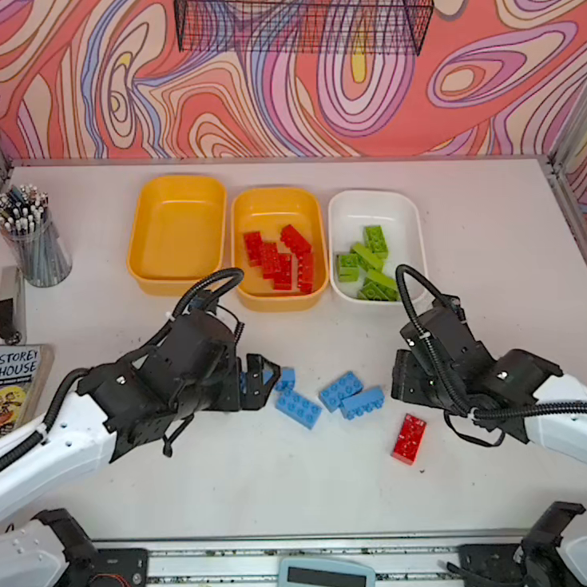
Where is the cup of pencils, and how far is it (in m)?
(21, 214), 0.915 m
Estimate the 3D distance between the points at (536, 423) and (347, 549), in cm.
36.2
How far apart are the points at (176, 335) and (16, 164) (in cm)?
82.3
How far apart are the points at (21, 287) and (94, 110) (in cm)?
38.8
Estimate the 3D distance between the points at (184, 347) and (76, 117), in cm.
74.8
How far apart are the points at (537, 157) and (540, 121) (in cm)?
9.0
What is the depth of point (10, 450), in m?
0.479
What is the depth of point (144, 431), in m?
0.562
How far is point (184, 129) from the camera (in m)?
1.229
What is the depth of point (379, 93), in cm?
117.7
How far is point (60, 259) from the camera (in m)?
1.030
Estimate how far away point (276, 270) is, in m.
1.010
